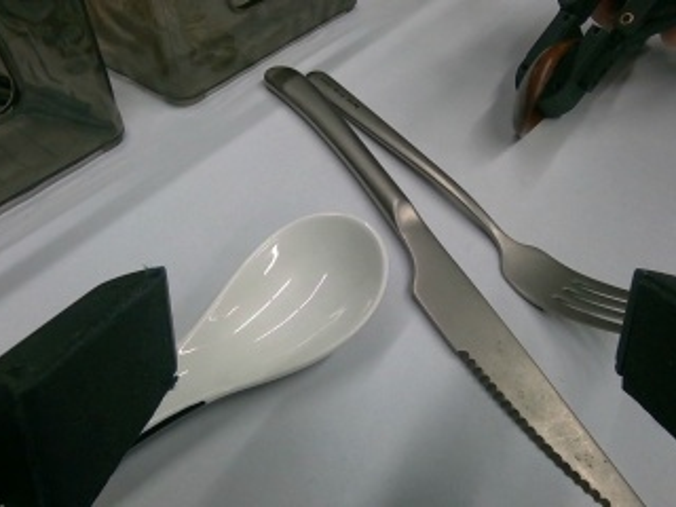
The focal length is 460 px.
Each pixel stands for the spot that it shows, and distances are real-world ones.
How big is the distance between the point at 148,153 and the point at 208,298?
77 mm

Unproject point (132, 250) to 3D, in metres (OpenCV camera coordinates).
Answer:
(-0.070, -0.001, 0.158)

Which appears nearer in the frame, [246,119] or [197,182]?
[197,182]

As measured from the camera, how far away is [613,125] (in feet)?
0.749

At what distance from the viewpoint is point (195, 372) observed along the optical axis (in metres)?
0.131

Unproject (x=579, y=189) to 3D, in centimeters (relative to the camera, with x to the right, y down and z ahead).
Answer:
(10.6, -2.8, 19.6)

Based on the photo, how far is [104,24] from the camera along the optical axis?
200mm

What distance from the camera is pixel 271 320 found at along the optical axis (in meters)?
0.138

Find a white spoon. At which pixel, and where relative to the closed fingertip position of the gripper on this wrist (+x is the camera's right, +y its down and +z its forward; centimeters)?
[277,303], offset (-3.2, 0.7, 2.5)

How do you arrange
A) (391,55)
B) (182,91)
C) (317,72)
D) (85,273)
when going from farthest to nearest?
(391,55) → (317,72) → (182,91) → (85,273)

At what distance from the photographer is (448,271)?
15.8 centimetres

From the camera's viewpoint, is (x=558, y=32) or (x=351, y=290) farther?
(x=558, y=32)

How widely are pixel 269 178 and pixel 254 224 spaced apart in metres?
0.025

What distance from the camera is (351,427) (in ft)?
0.414

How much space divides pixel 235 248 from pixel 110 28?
0.390 ft

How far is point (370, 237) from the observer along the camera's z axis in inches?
5.47

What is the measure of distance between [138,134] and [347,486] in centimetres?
16.0

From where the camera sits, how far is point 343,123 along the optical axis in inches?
7.95
